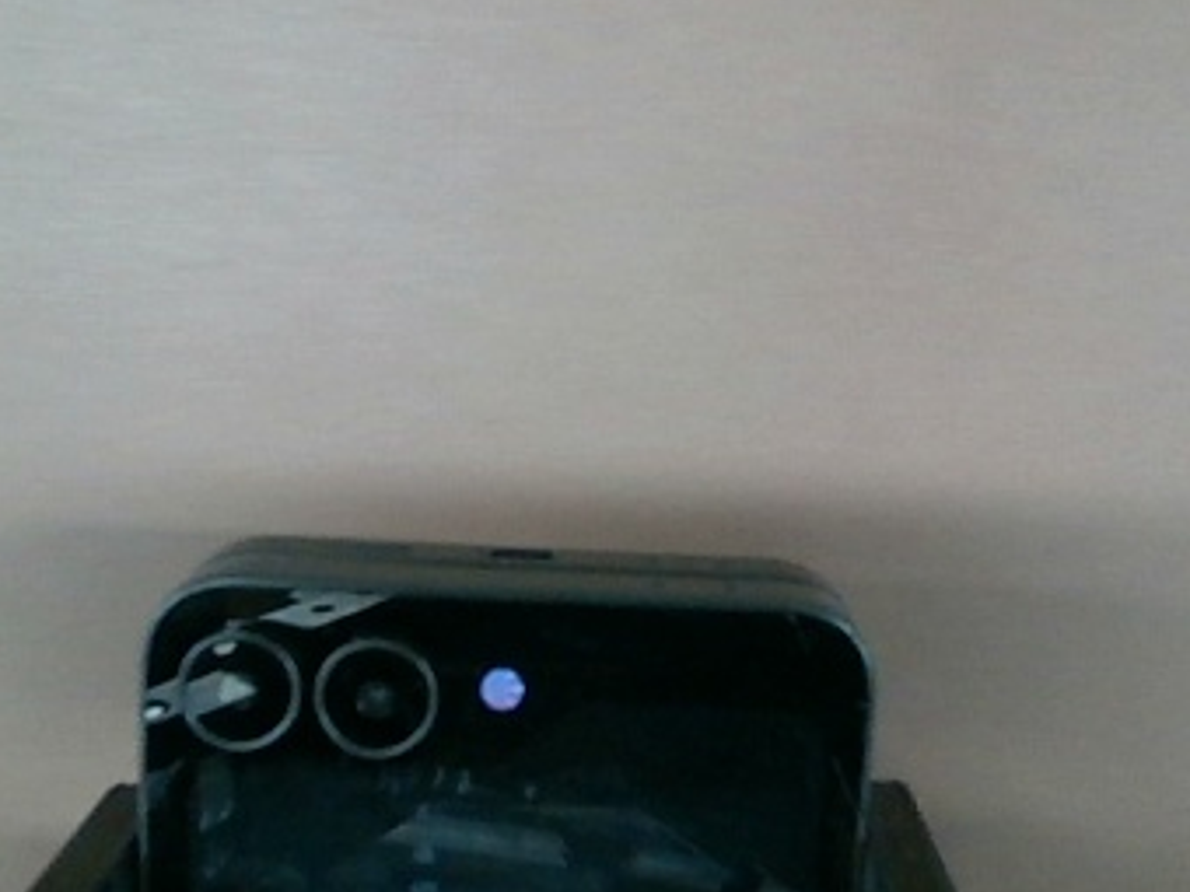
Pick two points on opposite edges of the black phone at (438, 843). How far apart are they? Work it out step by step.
True size ≈ 6.9 cm
Opposite edges: (145, 843), (859, 843)
Apparent size = 859 - 145 = 714 px
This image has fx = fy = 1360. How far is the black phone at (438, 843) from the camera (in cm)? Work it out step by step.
Depth = focal length · true size / apparent size = 1360 · 6.9 / 714 = 13.1 cm
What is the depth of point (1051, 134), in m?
0.190
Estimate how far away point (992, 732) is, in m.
0.190
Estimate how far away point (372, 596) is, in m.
0.129
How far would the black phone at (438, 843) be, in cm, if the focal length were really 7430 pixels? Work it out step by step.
Depth = focal length · true size / apparent size = 7430 · 6.9 / 714 = 71.8 cm
